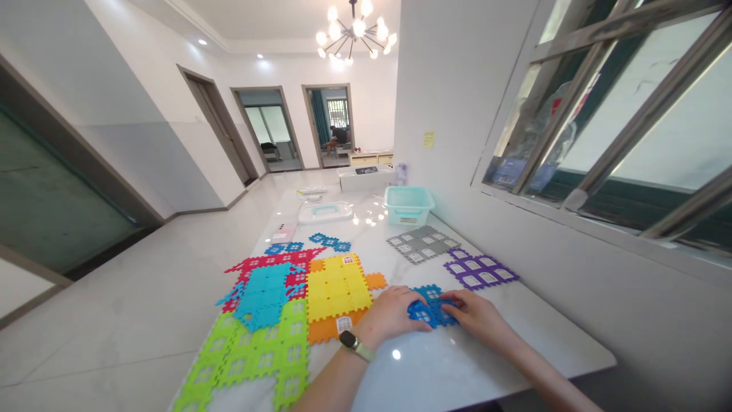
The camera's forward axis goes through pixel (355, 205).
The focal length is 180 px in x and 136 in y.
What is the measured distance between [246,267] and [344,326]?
1.198ft

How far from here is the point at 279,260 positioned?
0.554 m

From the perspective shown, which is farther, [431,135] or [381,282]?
[431,135]

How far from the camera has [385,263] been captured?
50.7 centimetres

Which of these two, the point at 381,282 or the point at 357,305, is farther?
the point at 381,282

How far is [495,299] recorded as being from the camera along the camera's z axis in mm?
396

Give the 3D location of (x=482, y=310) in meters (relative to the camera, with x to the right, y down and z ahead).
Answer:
(0.223, 0.246, 0.311)

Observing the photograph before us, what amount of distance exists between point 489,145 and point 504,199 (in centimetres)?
18.5

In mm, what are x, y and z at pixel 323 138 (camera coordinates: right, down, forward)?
(-1244, -3385, 6771)

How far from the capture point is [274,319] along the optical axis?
0.380m

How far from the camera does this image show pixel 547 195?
0.444 metres

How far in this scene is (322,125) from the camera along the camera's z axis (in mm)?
6470

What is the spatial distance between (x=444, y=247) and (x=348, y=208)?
1.500 ft

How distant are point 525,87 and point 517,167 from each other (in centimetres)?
21.5

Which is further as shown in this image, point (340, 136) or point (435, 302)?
point (340, 136)

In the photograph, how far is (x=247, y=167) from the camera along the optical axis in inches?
144.27

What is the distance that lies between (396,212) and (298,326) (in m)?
0.483

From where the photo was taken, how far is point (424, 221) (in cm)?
67.7

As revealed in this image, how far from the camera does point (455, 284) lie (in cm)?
43.1

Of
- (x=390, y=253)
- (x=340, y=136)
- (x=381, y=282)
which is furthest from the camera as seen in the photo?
(x=340, y=136)

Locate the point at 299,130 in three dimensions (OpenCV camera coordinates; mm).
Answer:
(-1191, -2062, 3703)

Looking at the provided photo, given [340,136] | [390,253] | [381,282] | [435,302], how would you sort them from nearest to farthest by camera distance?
[435,302], [381,282], [390,253], [340,136]

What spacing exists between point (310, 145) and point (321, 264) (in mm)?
4071
